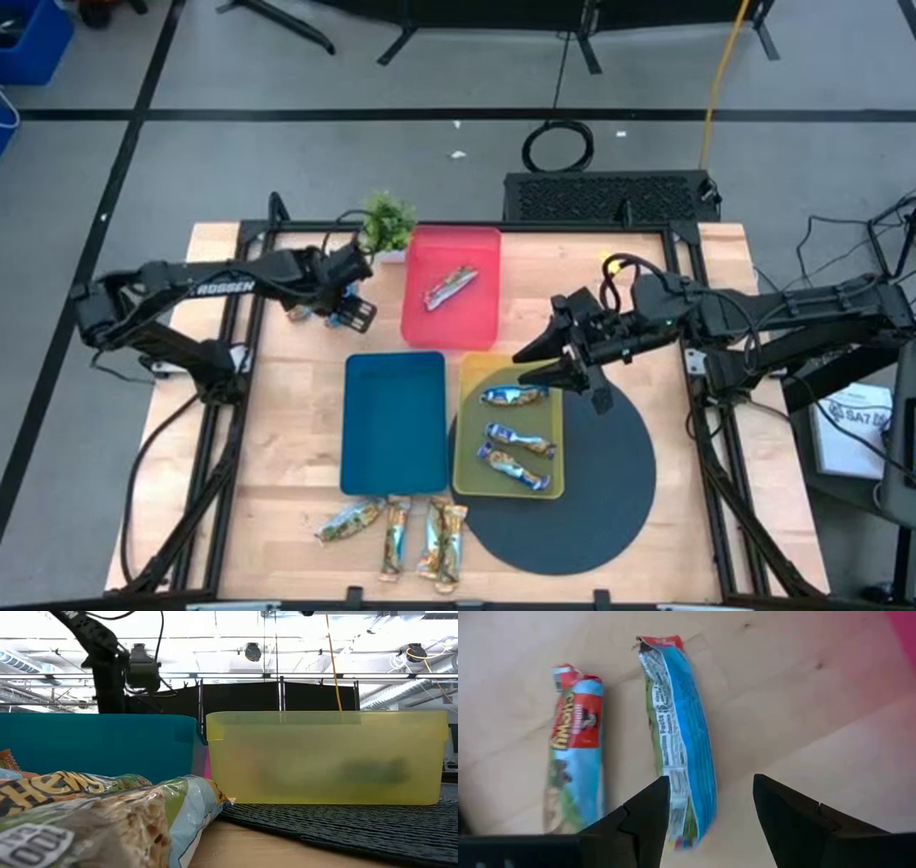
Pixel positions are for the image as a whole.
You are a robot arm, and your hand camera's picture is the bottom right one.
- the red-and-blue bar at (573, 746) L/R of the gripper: left
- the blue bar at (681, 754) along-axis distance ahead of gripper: 1.5 cm
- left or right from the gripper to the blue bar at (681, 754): left
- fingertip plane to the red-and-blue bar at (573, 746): 2.0 cm
